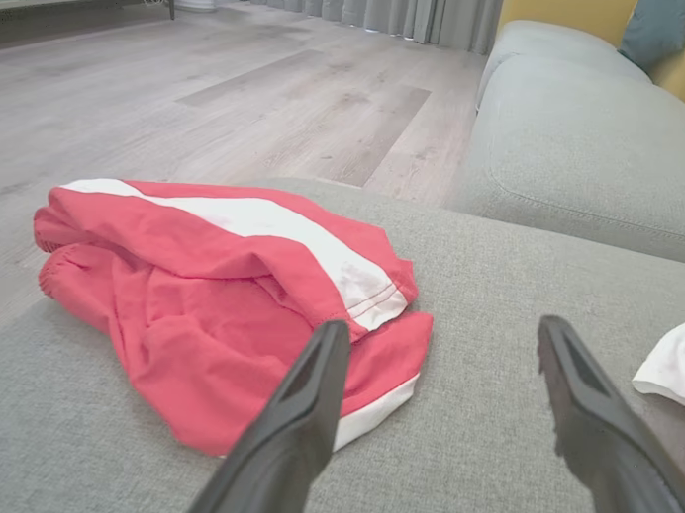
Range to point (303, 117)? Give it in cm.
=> Around 176.1 cm.
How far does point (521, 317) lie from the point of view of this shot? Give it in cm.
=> Close to 29.3 cm.
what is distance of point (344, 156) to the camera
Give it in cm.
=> It's roughly 149.0 cm from the lens.
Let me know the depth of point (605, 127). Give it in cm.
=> 75.2 cm or so.
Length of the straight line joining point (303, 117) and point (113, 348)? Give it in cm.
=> Estimated: 158.0 cm.
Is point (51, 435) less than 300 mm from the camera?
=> Yes.
